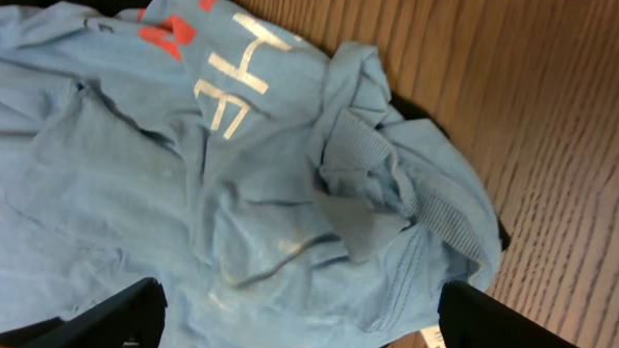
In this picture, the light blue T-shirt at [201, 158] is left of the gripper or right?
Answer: Left.
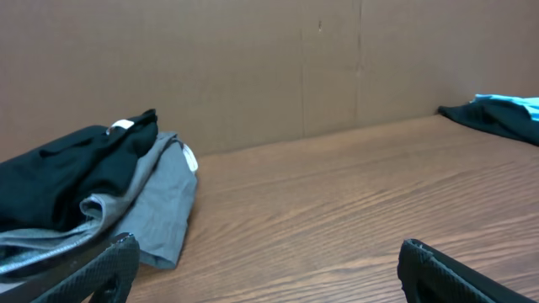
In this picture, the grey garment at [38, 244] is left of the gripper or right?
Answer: Left.
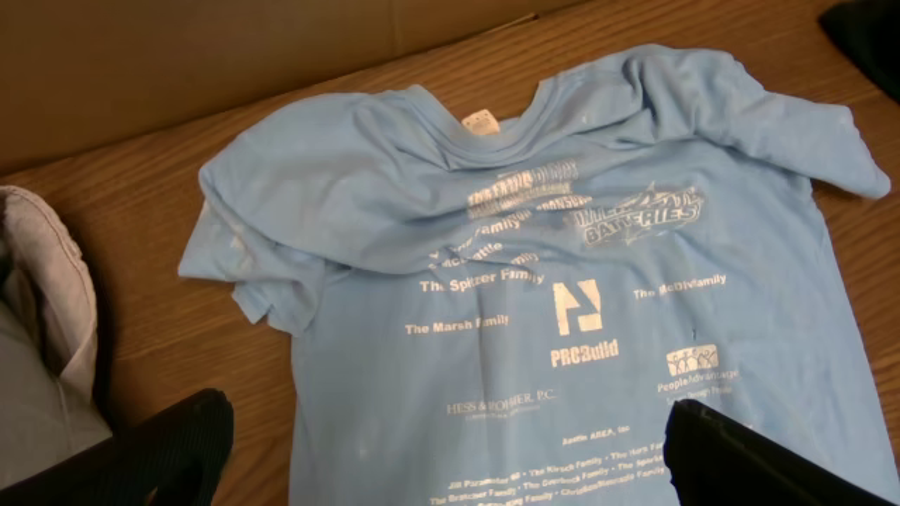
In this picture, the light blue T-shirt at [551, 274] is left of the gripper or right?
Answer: Right.
